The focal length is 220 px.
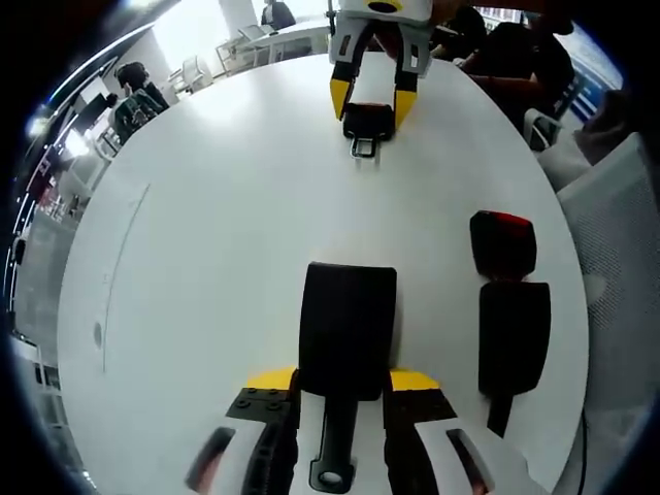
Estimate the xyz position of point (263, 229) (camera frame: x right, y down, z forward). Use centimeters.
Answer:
(-5.9, -2.6, 16.3)

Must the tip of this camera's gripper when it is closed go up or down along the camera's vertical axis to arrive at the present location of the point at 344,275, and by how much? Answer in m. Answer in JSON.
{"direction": "up", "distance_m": 0.052}

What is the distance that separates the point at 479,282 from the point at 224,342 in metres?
0.188

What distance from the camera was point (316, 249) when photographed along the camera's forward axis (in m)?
0.153

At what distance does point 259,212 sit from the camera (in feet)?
0.557

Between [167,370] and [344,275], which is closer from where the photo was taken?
[344,275]

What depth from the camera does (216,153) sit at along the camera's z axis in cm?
21.2

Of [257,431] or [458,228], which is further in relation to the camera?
[458,228]

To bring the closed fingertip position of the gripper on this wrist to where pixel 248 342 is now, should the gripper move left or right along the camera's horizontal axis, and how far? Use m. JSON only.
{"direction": "left", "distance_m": 0.066}

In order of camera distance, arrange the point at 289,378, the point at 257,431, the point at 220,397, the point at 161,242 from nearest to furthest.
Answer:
the point at 257,431 < the point at 289,378 < the point at 220,397 < the point at 161,242

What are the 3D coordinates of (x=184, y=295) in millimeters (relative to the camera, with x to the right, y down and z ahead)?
(-131, 28, 150)

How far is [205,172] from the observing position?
0.658 feet

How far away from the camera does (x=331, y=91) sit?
0.172m

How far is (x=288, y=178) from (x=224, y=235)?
74 mm

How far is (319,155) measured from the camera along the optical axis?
18.7 centimetres

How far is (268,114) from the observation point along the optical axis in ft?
0.753

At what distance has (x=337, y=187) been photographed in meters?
0.171

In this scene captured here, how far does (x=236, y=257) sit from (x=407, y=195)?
0.144 m

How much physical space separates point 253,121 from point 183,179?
11.8 centimetres

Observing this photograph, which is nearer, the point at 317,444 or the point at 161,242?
the point at 317,444

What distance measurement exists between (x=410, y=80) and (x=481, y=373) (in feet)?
0.825

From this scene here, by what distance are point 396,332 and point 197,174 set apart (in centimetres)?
25.9

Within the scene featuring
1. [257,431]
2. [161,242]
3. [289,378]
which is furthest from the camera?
[161,242]

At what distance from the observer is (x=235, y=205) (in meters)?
0.176

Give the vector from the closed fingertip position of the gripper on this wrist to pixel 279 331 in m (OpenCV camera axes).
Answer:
(-0.042, -0.013, 0.020)

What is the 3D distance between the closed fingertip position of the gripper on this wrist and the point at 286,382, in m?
0.042

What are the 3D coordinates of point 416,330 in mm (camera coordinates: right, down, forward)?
(49, 43, 128)
